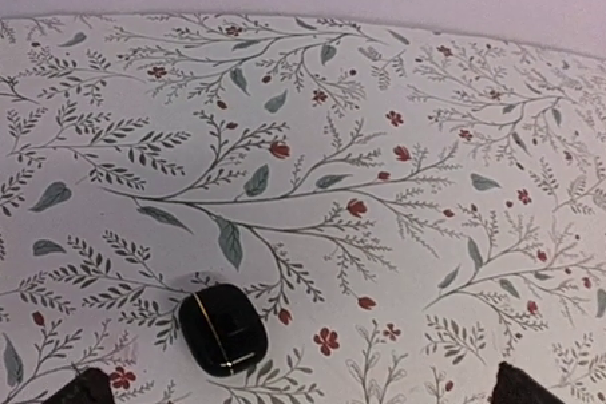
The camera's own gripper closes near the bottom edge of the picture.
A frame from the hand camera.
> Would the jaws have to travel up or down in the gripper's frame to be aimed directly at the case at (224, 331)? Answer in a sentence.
In the gripper frame, the vertical direction toward the case at (224, 331) is down.
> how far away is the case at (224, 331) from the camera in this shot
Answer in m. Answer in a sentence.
The case at (224, 331) has a depth from the camera of 0.242 m.
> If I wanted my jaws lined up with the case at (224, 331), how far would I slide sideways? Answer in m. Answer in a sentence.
To be in line with the case at (224, 331), the fingertips should slide 0.044 m left.
